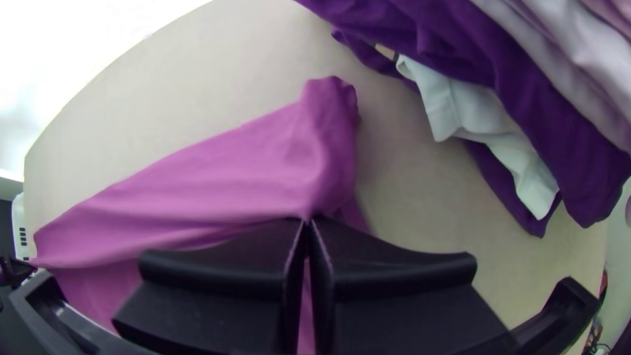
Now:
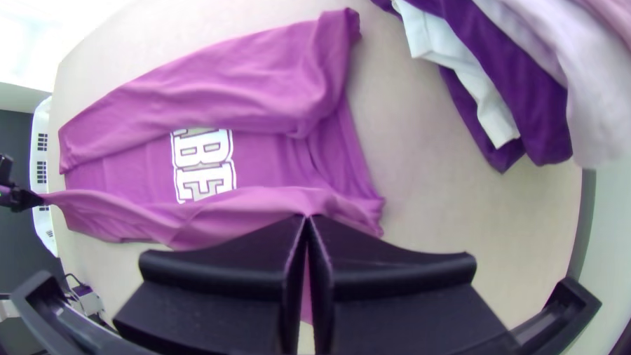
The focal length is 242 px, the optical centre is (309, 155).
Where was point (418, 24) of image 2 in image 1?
[444, 97]
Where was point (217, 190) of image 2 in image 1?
hidden
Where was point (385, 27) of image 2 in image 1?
[388, 100]
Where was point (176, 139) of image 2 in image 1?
hidden
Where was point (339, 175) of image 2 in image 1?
hidden
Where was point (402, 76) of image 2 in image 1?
[422, 164]
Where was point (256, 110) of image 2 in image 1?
hidden
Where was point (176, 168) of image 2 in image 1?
hidden
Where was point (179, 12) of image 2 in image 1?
[128, 108]
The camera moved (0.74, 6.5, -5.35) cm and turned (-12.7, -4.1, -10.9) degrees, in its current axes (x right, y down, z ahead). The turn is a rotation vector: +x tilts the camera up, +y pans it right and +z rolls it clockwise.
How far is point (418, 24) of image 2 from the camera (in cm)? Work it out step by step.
Match in image 1: (444, 97)
Lens distortion: too large to triangulate
Depth by eye ≈ 16.8 cm
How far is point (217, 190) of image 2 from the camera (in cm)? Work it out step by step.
Match in image 1: hidden, so can't triangulate
Depth by eye ≈ 25.2 cm
